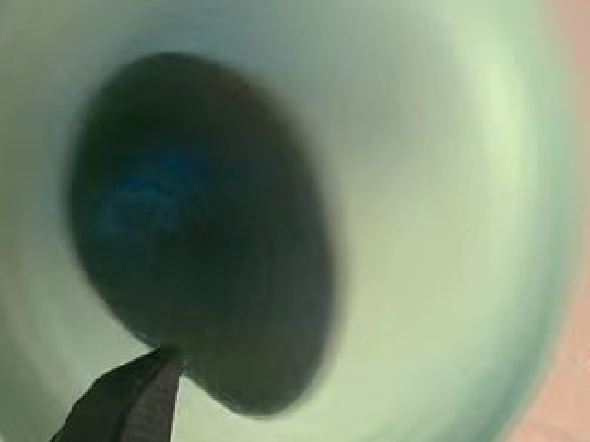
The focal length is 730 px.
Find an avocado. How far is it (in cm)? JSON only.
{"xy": [201, 227], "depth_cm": 18.6}
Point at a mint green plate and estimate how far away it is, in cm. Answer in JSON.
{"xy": [483, 238], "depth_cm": 23.0}
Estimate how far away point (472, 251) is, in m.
0.23
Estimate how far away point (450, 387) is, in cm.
23.1
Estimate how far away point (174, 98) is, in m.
0.18
